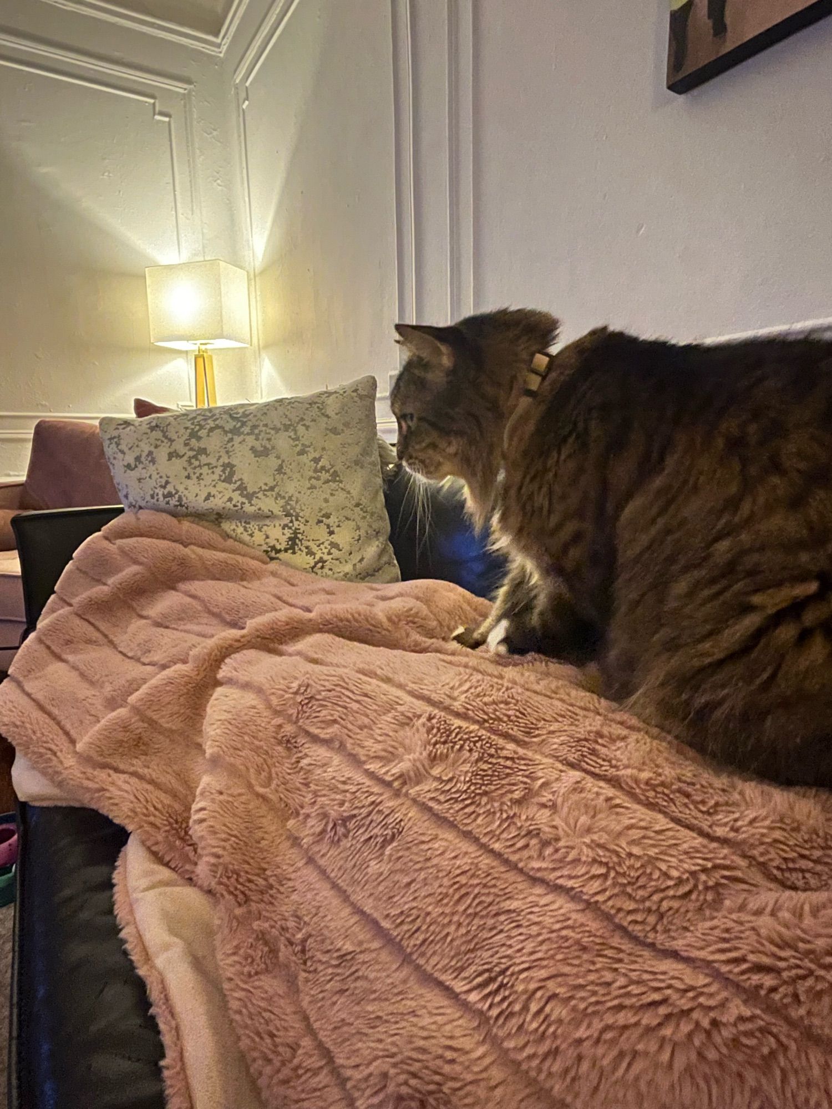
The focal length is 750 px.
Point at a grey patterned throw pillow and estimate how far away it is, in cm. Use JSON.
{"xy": [268, 477], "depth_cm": 110.8}
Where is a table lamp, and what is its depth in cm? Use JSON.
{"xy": [198, 314], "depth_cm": 224.0}
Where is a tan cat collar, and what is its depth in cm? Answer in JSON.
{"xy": [528, 391], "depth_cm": 80.6}
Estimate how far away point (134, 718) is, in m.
0.708
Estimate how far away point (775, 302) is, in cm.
91.1
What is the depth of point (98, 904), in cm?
60.2
